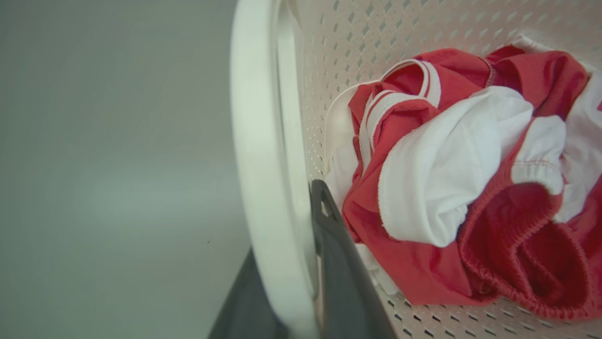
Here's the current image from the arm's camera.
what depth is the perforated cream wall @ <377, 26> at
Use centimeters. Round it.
Close to 17 cm.
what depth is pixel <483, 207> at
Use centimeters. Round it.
Close to 13 cm.
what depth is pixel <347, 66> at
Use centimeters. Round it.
Close to 18 cm.
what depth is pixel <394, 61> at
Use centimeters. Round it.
Close to 19 cm.
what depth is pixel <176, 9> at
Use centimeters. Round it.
Close to 35 cm.
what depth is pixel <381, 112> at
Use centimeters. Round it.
Close to 15 cm.
